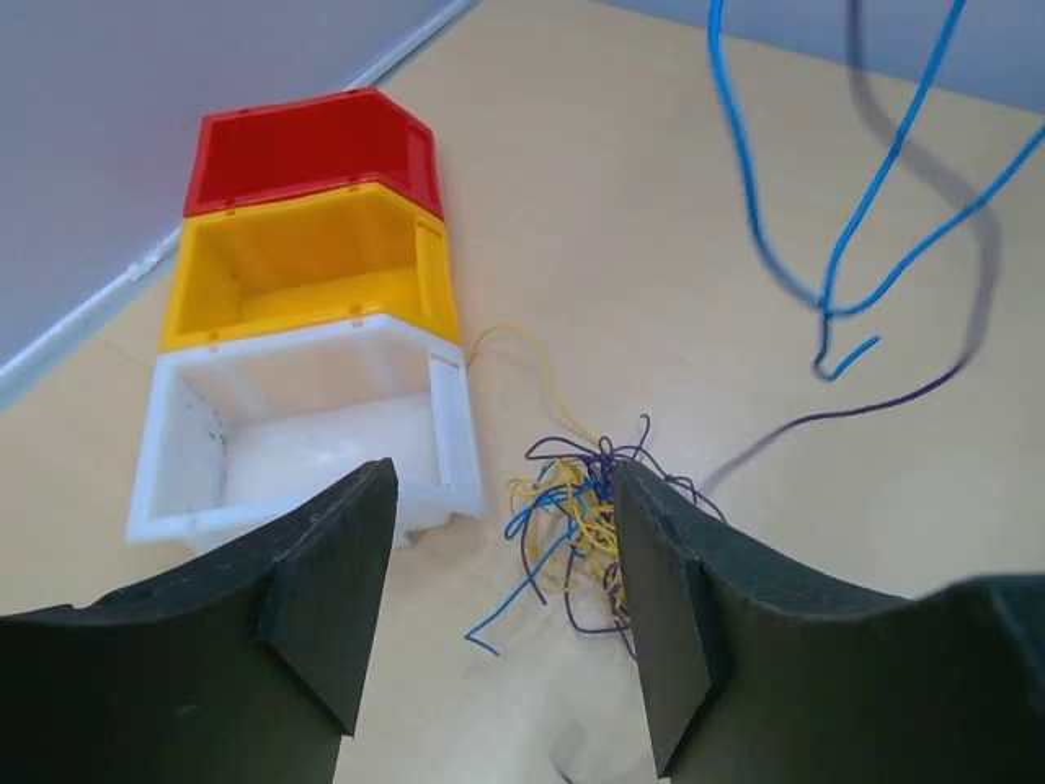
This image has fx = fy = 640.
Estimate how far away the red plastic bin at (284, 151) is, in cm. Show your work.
Actual size: about 17.9 cm
Edge pixels: (198, 152), (433, 153)
Apparent size = sqrt((433 - 198)^2 + (153 - 152)^2) = 235 px
Depth = focal length * actual size / apparent size = 640 * 17.9 / 235 = 48.7 cm
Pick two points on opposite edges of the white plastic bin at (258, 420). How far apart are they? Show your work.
Actual size: about 18.4 cm
Edge pixels: (143, 440), (473, 426)
Apparent size = sqrt((473 - 143)^2 + (440 - 426)^2) = 330 px
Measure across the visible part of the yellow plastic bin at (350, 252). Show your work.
Actual size: about 17.8 cm
Edge pixels: (176, 269), (447, 261)
Apparent size = sqrt((447 - 176)^2 + (269 - 261)^2) = 271 px
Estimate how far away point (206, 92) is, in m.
0.534
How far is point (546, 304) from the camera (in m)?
0.483
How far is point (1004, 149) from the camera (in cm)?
53.7
